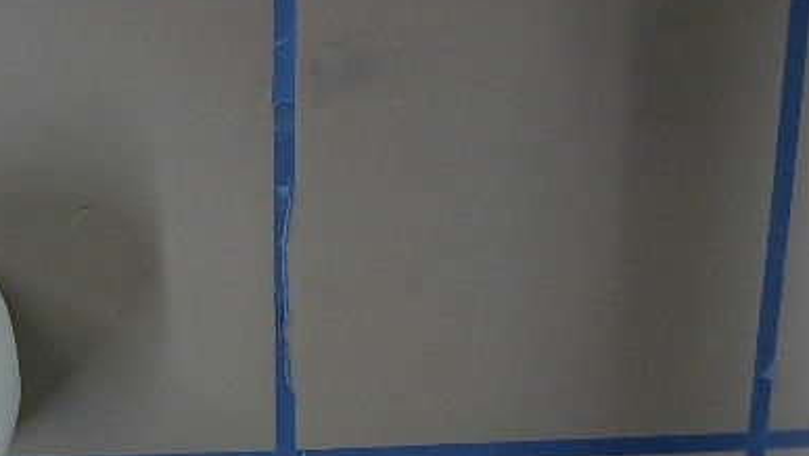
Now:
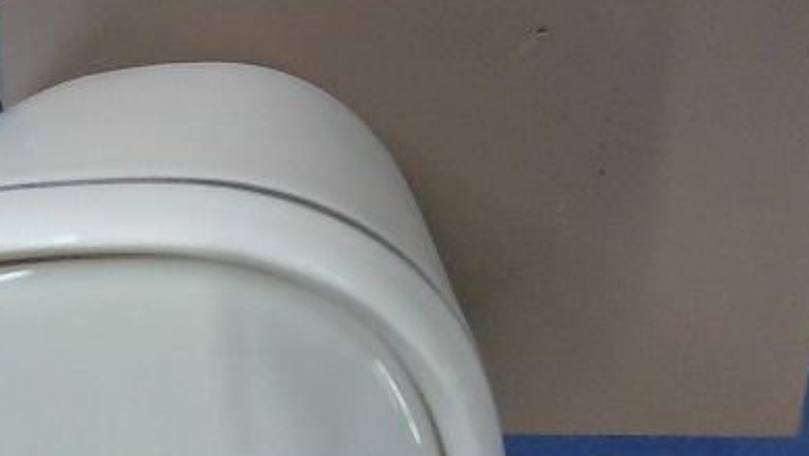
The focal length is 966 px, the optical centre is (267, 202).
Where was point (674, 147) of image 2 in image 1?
[171, 273]
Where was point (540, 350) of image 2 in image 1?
[110, 400]
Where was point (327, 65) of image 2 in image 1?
out of view
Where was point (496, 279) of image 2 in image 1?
[78, 355]
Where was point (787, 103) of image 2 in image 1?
[231, 247]
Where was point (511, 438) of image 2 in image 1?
out of view
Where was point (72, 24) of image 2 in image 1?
out of view
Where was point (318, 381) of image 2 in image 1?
out of view
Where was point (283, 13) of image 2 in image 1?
out of view
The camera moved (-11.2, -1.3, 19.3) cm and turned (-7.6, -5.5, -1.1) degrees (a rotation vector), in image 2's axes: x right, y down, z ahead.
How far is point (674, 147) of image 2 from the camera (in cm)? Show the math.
Match in image 1: (171, 273)
Lens distortion: small
Without the rotation = (171, 273) rotated by (7.6, 5.5, 1.1) degrees = (264, 144)
Disparity in x = 264 − 674 = -410 px
Pixels from centre = 264 − 267 = -3 px
Depth = (focal length × move right − pixels from centre × move ahead) ÷ disparity = (966 × (-11.2) − (-3) × 19.3) ÷ (-410) = (-10819.2 − (-57.9)) ÷ (-410) = -10761.3 ÷ (-410) = 26.2 cm
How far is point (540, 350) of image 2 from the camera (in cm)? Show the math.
Match in image 1: (110, 400)
Lens distortion: small
Without the rotation = (110, 400) rotated by (7.6, 5.5, 1.1) degrees = (204, 266)
Disparity in x = 204 − 540 = -336 px
Pixels from centre = 204 − 267 = -63 px
Depth = (focal length × move right − pixels from centre × move ahead) ÷ disparity = (966 × (-11.2) − (-63) × 19.3) ÷ (-336) = (-10819.2 − (-1215.9)) ÷ (-336) = -9603.3 ÷ (-336) = 28.6 cm
